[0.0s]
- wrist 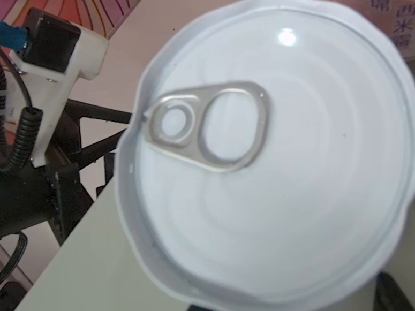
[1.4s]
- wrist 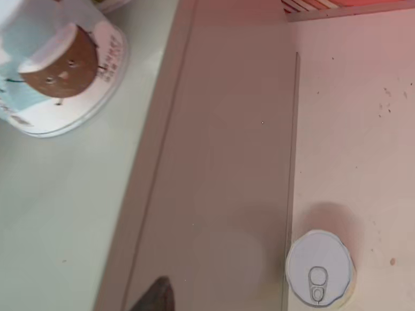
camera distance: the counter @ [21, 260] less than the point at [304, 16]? Yes
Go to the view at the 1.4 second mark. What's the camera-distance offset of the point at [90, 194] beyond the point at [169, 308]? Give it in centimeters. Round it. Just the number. 9
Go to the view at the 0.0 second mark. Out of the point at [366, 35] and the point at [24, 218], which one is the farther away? point at [24, 218]
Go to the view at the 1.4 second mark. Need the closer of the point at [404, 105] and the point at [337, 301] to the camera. point at [337, 301]
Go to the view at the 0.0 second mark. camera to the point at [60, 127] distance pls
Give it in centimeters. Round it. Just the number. 31
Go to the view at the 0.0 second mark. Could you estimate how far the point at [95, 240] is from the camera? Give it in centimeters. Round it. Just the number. 17
